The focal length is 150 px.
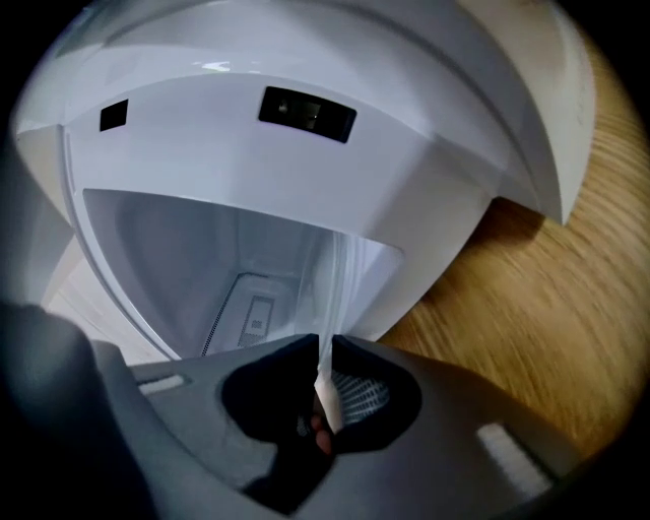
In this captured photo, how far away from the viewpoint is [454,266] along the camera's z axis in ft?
0.243

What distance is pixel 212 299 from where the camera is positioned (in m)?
0.270

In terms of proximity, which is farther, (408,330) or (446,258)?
(408,330)

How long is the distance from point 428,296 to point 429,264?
4.0 centimetres

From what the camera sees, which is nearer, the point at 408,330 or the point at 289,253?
the point at 408,330

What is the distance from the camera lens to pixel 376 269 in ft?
0.294

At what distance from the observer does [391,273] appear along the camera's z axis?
6.5 centimetres

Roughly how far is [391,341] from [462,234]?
0.321 ft

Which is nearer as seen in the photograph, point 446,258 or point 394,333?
point 446,258

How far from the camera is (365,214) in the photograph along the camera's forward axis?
0.048 metres

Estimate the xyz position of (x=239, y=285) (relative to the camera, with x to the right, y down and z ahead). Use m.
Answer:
(-0.217, 0.070, 0.352)

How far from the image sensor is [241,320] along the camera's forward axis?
0.299 m

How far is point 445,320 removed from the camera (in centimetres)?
7.3

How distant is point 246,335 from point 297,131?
1.162 feet

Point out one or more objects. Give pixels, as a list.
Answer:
- glass turntable plate [334, 288]

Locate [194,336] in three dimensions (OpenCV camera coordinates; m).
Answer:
(-0.218, 0.131, 0.191)

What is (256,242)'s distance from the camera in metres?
0.355

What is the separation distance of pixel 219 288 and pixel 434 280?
378 mm
